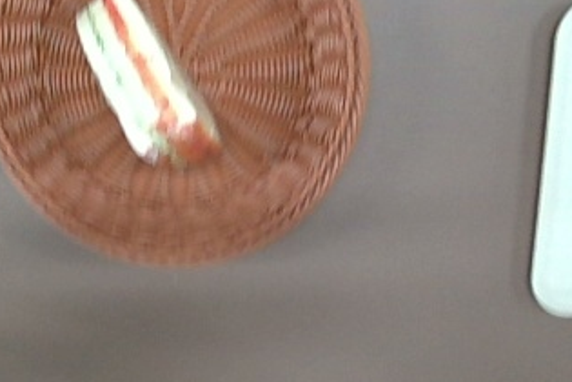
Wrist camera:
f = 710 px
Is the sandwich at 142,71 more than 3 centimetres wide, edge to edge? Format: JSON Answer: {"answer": true}
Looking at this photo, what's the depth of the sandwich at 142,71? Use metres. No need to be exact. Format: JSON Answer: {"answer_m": 0.51}
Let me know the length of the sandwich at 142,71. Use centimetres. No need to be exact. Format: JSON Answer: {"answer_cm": 15}
